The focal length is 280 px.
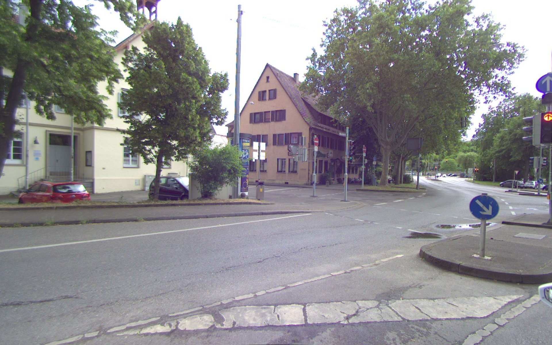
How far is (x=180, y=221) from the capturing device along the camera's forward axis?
802 centimetres

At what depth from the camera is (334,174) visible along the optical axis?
130 ft

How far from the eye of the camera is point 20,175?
1924 centimetres

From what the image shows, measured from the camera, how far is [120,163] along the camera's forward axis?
21717mm

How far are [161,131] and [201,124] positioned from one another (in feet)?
6.28

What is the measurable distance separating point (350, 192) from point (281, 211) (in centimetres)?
1302

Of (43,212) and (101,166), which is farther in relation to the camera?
(101,166)

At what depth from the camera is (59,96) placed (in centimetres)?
1238

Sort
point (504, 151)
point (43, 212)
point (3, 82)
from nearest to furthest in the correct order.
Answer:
point (43, 212) → point (3, 82) → point (504, 151)

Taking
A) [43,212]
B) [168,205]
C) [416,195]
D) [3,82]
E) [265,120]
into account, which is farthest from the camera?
[265,120]

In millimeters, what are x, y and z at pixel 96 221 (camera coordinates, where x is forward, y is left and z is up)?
(7593, 4863, -1210)

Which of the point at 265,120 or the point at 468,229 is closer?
the point at 468,229

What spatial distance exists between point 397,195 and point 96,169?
21660mm

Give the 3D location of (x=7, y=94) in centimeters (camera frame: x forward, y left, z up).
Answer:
(1019, 973, 276)

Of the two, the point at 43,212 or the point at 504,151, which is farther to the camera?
the point at 504,151

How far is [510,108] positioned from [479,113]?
20.9 feet

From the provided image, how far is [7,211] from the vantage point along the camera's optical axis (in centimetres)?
783

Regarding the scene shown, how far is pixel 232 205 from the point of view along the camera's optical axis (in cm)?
1071

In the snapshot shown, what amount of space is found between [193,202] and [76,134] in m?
16.5

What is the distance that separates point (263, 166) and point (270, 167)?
19.3ft

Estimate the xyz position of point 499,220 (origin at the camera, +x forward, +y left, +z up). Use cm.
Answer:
(966, -756, -152)

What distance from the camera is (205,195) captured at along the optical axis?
12042 mm

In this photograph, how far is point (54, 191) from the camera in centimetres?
1201
